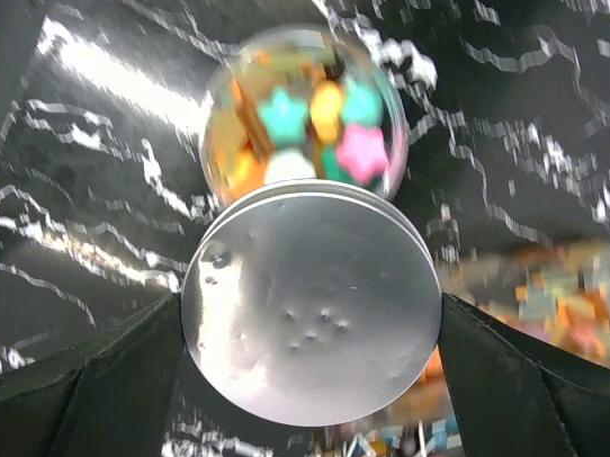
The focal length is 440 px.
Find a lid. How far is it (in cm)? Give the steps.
Pixel: (313, 296)
Edges: (181, 303), (440, 303)
Span in the image = 440 - 181 = 259 px
True span ≈ 8.2 cm
Distance from the camera = focal length · true span / span in the image = 440 · 8.2 / 259 = 13.9 cm
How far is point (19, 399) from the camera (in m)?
0.07
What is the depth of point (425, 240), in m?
0.30
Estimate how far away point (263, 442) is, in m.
0.33
